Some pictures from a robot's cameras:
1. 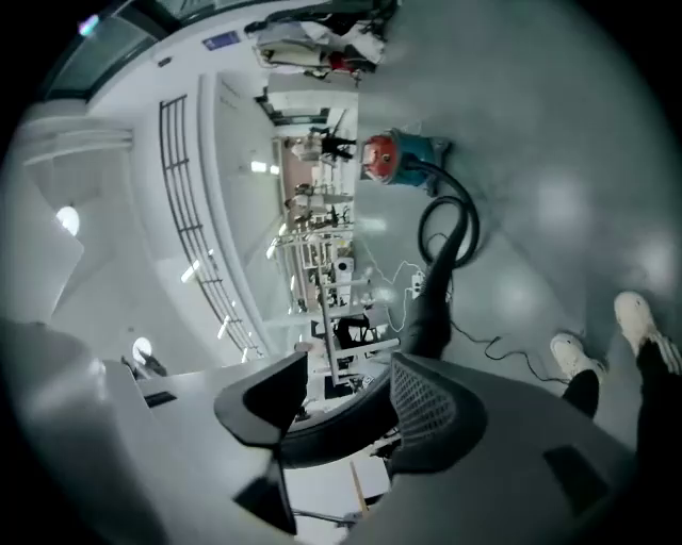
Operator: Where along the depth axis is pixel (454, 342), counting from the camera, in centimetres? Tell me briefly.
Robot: About 90cm.
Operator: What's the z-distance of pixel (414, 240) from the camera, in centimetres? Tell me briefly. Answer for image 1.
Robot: Approximately 124cm.
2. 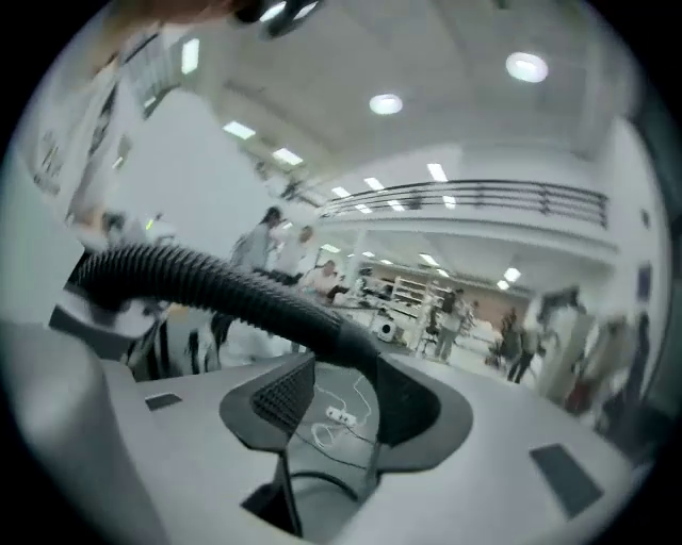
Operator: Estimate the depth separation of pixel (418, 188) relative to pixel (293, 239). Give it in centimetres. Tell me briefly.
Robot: Roughly 121cm.
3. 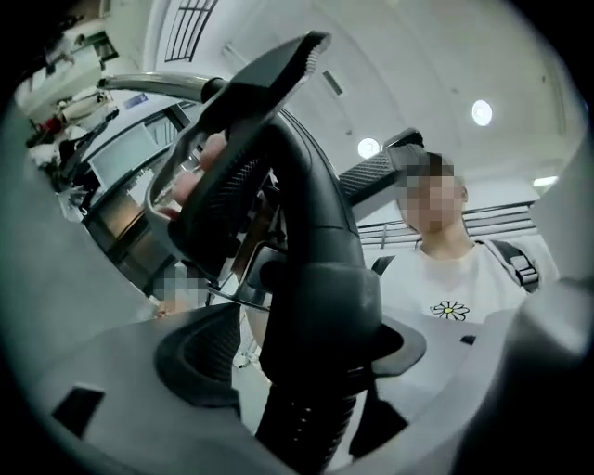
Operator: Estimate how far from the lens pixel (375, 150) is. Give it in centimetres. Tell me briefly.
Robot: 307cm or so.
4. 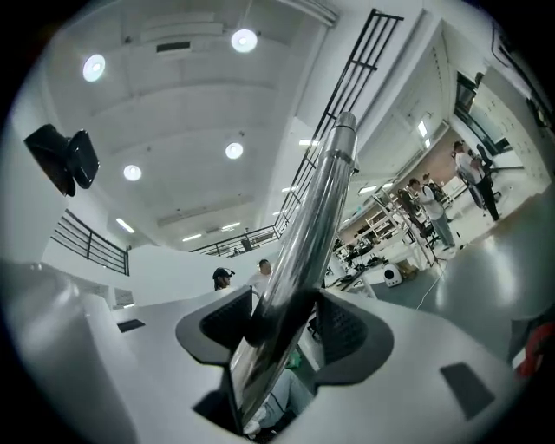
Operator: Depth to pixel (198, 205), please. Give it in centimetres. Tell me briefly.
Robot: Approximately 549cm.
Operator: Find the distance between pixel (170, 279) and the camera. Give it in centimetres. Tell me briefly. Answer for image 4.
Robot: About 296cm from the camera.
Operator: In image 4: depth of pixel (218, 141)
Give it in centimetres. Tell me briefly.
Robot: I'd estimate 373cm.
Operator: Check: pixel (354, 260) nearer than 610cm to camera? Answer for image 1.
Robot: Yes
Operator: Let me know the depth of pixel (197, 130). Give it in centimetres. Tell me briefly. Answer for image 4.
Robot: Maybe 310cm.
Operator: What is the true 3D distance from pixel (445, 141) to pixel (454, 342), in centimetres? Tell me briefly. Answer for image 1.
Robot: It comes to 125cm.
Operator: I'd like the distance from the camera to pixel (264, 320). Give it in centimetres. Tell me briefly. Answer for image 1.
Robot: Approximately 408cm.
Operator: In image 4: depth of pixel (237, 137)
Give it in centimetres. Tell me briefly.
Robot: Looks like 390cm.
